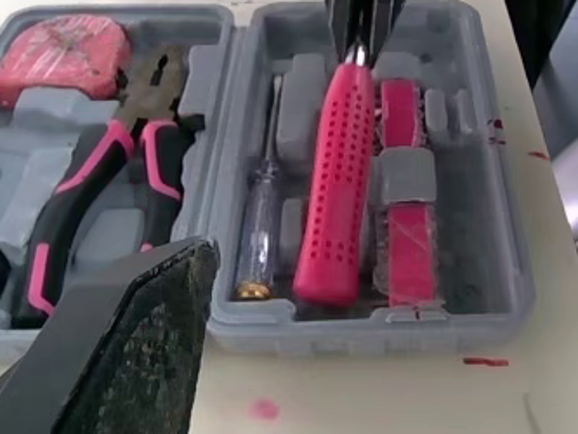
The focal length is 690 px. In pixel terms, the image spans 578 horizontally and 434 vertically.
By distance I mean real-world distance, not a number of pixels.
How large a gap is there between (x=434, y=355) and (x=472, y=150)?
0.295 ft

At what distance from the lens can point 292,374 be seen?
0.24 m

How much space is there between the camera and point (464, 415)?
221 mm

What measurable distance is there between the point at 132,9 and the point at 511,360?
0.831 feet

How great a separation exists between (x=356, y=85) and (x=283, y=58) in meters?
0.07

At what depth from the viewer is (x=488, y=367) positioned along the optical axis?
0.23m

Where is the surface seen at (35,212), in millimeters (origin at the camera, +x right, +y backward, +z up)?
(-98, -284, 2)

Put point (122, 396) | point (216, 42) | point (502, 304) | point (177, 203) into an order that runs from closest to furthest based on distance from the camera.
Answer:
point (122, 396) < point (502, 304) < point (177, 203) < point (216, 42)

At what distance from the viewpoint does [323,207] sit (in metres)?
0.26

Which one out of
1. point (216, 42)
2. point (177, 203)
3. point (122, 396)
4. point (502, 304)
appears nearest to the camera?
point (122, 396)

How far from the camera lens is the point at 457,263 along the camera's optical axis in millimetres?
247

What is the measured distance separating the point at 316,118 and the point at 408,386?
0.12 m

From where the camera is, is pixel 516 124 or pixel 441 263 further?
pixel 516 124

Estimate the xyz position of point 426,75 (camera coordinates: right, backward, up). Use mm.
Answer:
(65, -315, 66)

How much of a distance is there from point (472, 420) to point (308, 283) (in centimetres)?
7.1

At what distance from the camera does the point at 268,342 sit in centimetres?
23.4

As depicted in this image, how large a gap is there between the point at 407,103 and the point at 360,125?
33 millimetres

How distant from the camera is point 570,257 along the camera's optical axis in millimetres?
254

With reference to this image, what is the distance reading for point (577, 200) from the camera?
45.7cm

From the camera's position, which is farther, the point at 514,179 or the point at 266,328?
the point at 514,179

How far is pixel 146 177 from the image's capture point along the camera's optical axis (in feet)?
0.94

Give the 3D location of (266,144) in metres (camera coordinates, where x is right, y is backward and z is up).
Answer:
(-0.009, -0.296, 0.031)
